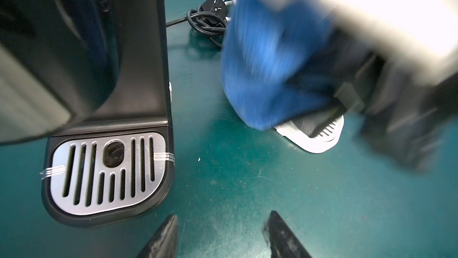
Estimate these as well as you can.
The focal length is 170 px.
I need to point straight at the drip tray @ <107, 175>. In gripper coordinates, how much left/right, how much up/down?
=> The gripper should go 11.0 cm left and 3.8 cm down.
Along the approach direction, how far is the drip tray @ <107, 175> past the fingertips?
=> I'd say 5.7 cm.
